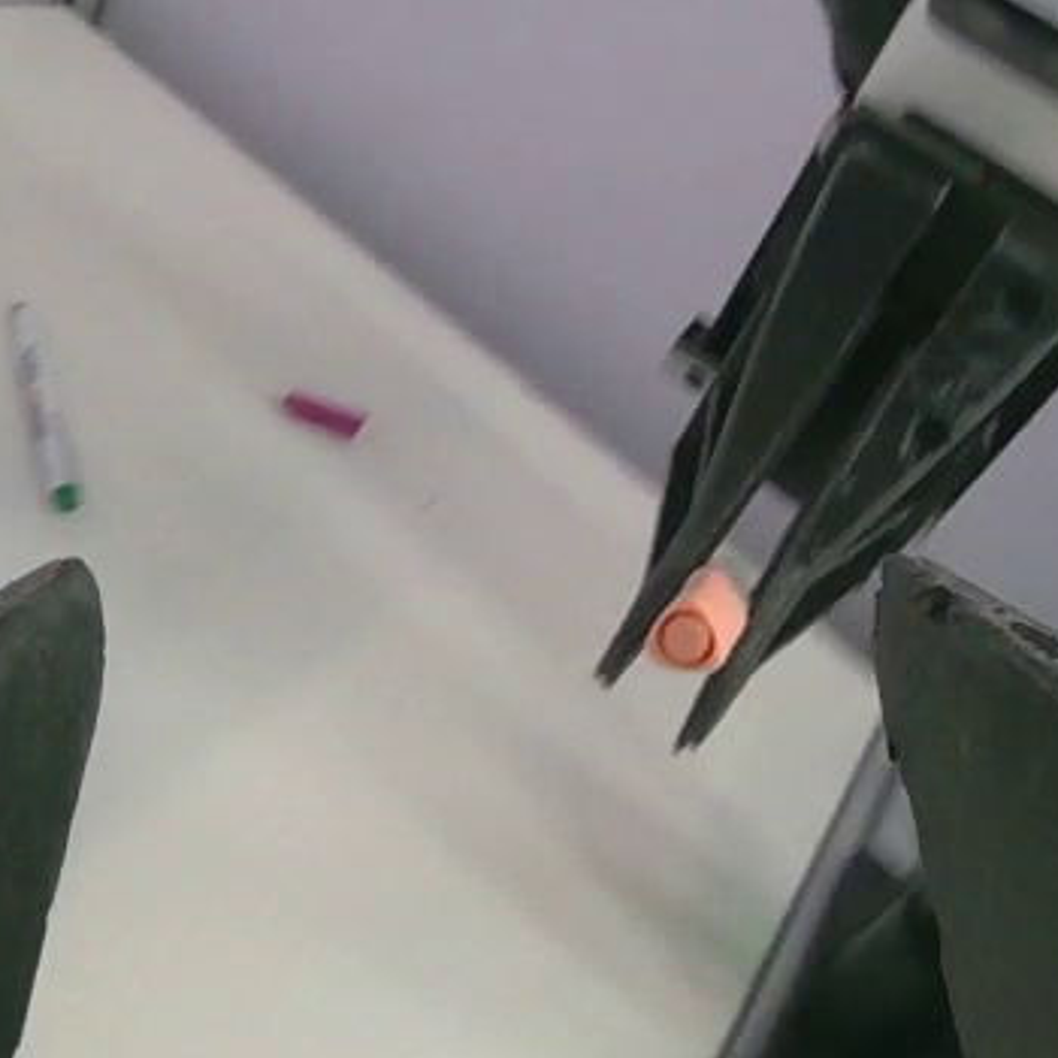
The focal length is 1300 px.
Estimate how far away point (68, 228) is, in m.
0.684
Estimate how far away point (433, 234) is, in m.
0.867
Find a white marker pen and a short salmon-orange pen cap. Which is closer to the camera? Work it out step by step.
White marker pen: at (55, 454), depth ≈ 53.9 cm
Short salmon-orange pen cap: at (696, 630), depth ≈ 21.8 cm
Compare the depths: 21.8 < 53.9
Answer: short salmon-orange pen cap
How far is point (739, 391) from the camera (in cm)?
27.6
